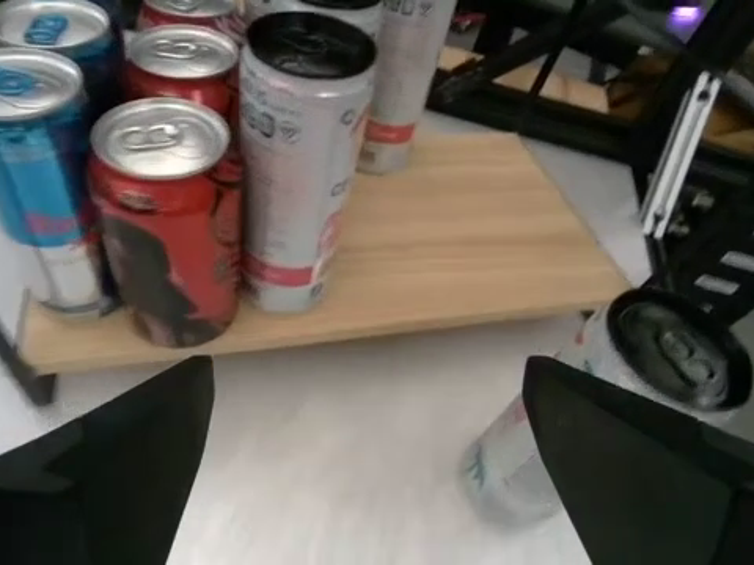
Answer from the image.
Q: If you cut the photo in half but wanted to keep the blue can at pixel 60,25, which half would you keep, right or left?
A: left
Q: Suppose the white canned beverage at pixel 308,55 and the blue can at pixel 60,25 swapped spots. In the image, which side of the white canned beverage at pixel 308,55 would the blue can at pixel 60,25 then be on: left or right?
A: right
